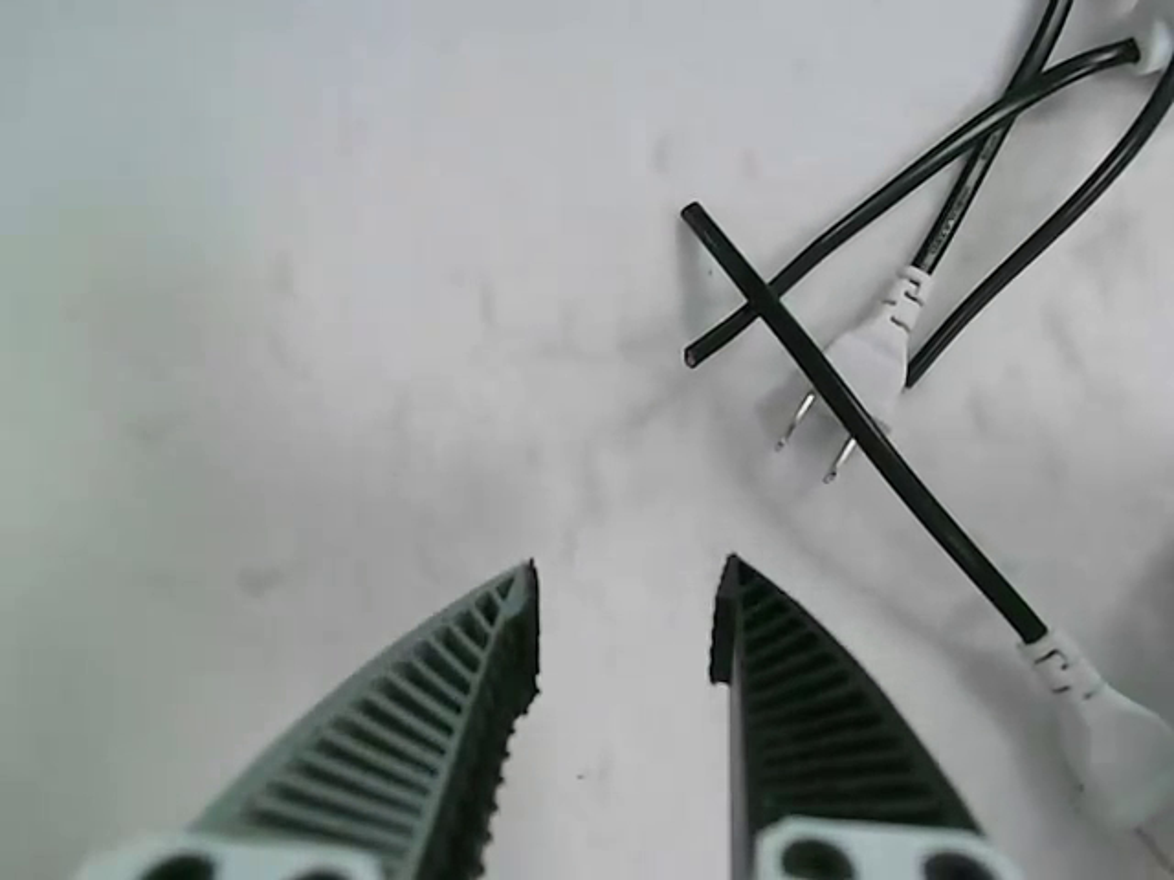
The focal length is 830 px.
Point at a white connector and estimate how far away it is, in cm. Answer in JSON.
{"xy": [870, 356], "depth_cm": 16.9}
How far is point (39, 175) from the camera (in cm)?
19.7
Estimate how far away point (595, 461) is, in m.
0.177
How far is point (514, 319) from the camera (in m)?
0.182
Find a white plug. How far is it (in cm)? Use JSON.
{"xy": [1119, 747], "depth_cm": 16.0}
